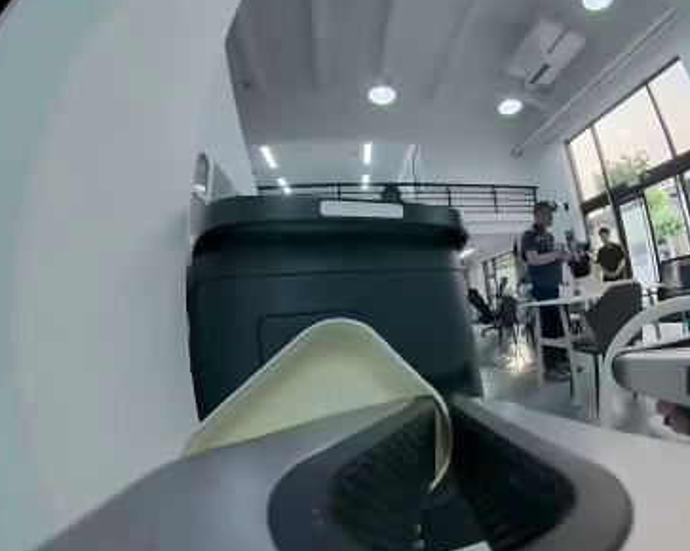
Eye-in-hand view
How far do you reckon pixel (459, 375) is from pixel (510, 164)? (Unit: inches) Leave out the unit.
288.5
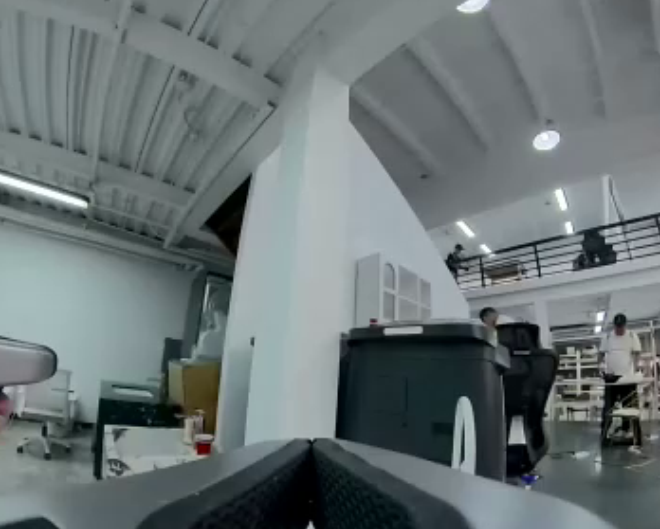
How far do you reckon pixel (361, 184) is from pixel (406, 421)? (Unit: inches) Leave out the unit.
105.0
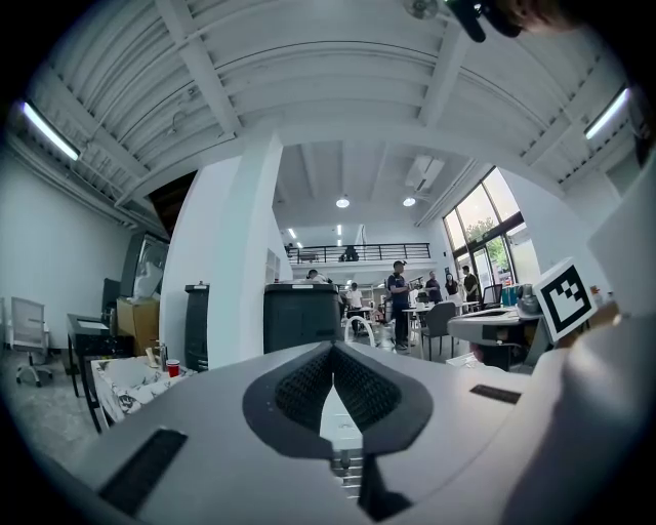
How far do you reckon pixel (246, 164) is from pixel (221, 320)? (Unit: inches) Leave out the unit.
41.4
